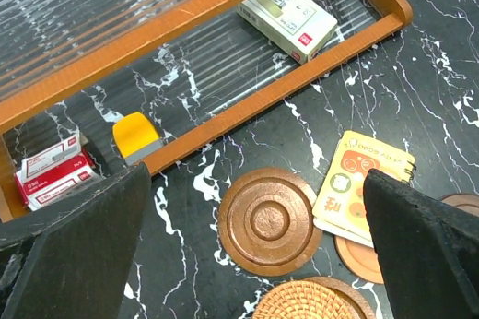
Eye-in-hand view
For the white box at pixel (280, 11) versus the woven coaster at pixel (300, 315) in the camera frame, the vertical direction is up.
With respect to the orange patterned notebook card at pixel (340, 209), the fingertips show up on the left side of the frame.
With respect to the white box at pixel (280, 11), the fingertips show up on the left side of the frame.
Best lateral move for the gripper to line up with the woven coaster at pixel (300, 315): right.
